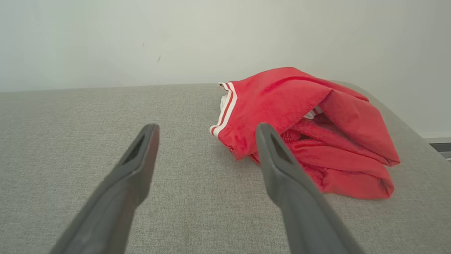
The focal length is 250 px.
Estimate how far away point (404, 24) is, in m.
0.56
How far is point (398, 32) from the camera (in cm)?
56.5
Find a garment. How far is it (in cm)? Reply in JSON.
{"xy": [325, 119], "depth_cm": 26.3}
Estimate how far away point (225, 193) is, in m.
0.24
